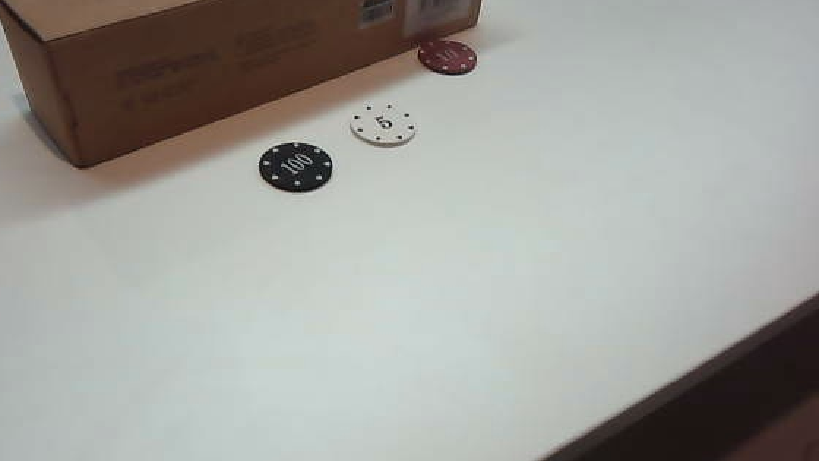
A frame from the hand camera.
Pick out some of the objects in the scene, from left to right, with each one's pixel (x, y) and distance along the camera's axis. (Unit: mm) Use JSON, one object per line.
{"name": "black poker chip", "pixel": [287, 167], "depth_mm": 349}
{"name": "white poker chip", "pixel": [389, 125], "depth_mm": 382}
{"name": "red poker chip", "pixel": [440, 56], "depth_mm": 434}

